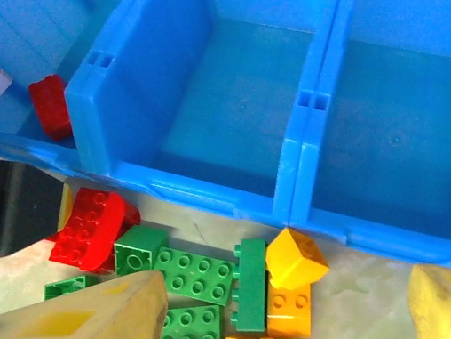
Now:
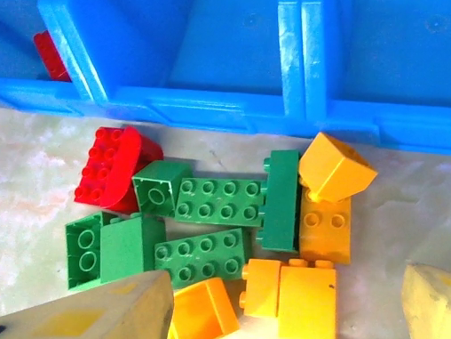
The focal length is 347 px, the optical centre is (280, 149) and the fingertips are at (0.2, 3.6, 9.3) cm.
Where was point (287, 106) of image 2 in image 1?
[274, 209]
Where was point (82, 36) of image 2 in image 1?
[100, 123]
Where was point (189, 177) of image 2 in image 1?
[166, 247]
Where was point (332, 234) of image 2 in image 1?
[295, 314]
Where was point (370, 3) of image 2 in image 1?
[345, 111]
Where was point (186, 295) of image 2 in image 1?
out of view
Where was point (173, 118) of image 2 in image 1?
[165, 194]
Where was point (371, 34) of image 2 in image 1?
[342, 137]
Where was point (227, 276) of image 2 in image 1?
out of view
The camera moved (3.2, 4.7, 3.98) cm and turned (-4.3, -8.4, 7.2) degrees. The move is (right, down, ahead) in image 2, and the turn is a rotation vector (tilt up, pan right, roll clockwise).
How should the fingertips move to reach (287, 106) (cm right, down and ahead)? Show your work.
Same point in image 1: (274, 209)
Lens distortion: small
Without the rotation = (274, 209) rotated by (4.3, 8.4, -7.2) degrees = (331, 180)
Disparity in y = 180 - 106 = 74 px
Pixels from centre = 180 - 149 = 31 px
Depth = (focal length · move down - pixels from centre · move ahead) / disparity = (347 · 4.7 - 31 · 3.98) / 74 = (1630.9 - 123.38) / 74 = 1507.52 / 74 = 20.4 cm
Right of the camera = (x - centre x) · depth / focal length = (287 - 280) · 20.4 / 347 = 0.4 cm
Down from the camera = (y - centre y) · depth / focal length = (106 - 149) · 20.4 / 347 = -2.5 cm
Offset = (right, down, depth) - fingertips = (0.4, -2.5, 20.4) - (0.2, 3.6, 9.3) = (0.2, -6.1, 11.1) cm
Between the fingers? no
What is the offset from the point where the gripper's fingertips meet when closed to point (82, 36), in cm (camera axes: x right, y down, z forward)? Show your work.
Same point in image 1: (100, 123)
Lens distortion: small
Without the rotation = (100, 123) rotated by (4.3, 8.4, -7.2) degrees = (156, 118)
Disparity in y = 118 - 36 = 82 px
Pixels from centre = 118 - 149 = -31 px
Depth = (focal length · move down - pixels from centre · move ahead) / disparity = (347 · 4.7 - (-31) · 3.98) / 82 = (1630.9 - (-123.38)) / 82 = 1754.28 / 82 = 21.4 cm
Right of the camera ≈ -12.4 cm
Down from the camera ≈ -7.0 cm
Offset = (right, down, depth) - fingertips = (-12.4, -7.0, 21.4) - (0.2, 3.6, 9.3) = (-12.6, -10.6, 12.1) cm
Between the fingers? no
